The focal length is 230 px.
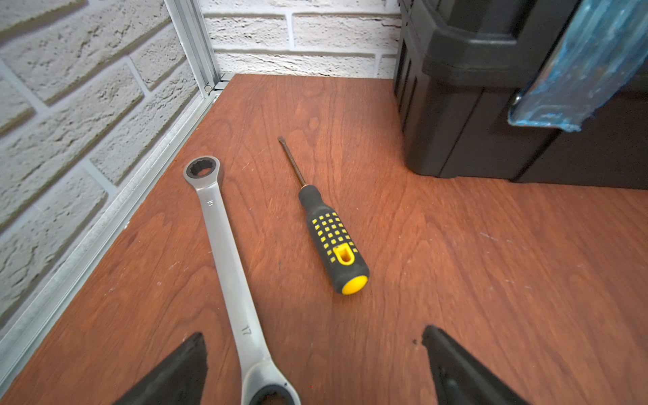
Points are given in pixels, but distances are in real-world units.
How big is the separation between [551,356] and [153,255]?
28.2 centimetres

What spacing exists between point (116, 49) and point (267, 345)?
337 millimetres

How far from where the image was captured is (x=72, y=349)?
0.486 feet

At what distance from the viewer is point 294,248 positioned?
0.594ft

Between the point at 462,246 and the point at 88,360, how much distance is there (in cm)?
26.8

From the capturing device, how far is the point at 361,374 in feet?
0.433

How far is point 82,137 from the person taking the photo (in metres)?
0.232

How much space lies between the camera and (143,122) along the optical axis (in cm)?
29.7

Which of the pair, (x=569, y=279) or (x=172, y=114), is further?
(x=172, y=114)

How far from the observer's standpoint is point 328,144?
255mm

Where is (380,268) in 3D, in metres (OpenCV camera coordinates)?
(0.045, 0.044, 0.169)

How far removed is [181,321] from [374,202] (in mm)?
170

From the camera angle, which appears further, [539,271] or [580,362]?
[539,271]

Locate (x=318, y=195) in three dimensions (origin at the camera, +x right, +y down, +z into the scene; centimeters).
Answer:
(-0.2, -0.7, 18.9)

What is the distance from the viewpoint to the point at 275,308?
0.509ft

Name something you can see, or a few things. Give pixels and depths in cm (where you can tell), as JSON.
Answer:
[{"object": "yellow-tipped screwdriver", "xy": [329, 238], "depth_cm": 15.5}, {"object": "steel ring wrench", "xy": [224, 238]}]

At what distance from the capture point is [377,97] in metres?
0.310

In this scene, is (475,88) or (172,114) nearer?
(475,88)
